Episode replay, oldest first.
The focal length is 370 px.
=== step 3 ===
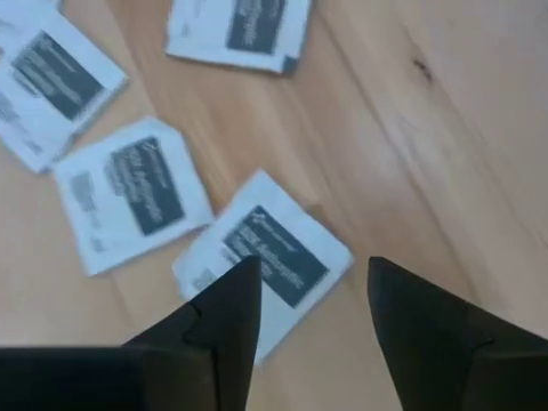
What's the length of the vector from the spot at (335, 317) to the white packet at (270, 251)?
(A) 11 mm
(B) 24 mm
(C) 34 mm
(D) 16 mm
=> C
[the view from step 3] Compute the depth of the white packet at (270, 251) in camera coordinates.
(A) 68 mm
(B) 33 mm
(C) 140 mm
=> C
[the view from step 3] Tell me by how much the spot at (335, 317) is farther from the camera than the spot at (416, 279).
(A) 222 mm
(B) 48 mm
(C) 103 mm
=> B
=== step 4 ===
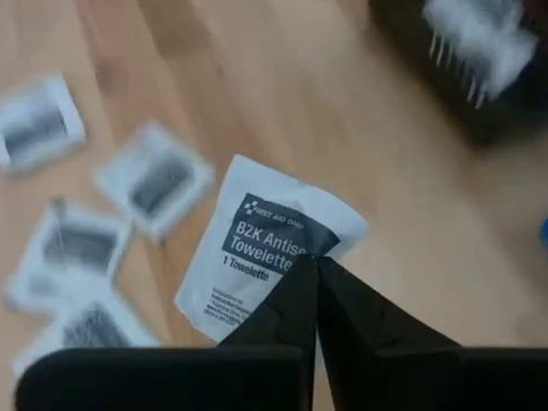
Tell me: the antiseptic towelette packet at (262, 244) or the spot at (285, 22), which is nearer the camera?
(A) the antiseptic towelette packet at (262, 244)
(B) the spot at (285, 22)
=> A
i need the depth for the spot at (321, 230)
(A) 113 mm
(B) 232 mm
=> A
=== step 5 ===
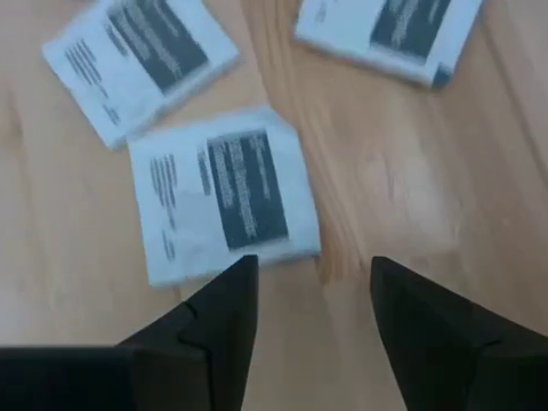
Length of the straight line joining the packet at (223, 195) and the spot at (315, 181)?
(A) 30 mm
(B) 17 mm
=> A
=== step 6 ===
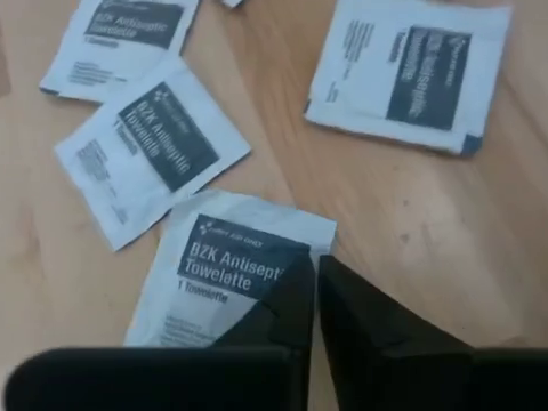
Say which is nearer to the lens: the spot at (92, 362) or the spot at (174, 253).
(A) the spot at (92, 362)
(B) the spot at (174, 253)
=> A
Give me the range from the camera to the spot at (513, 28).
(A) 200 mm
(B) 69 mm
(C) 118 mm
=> C
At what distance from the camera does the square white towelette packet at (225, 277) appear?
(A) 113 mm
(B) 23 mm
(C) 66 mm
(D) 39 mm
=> A
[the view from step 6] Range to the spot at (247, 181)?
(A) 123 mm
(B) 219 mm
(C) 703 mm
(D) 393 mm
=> A
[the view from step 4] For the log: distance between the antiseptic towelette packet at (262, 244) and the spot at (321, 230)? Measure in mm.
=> 20 mm.
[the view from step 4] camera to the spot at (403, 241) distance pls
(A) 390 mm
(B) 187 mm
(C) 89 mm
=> B
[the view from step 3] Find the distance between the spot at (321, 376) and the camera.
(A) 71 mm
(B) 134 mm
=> B
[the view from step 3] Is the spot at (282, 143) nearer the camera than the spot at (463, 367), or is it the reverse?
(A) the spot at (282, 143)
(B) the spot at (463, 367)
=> B
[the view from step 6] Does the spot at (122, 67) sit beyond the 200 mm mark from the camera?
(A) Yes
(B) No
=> B
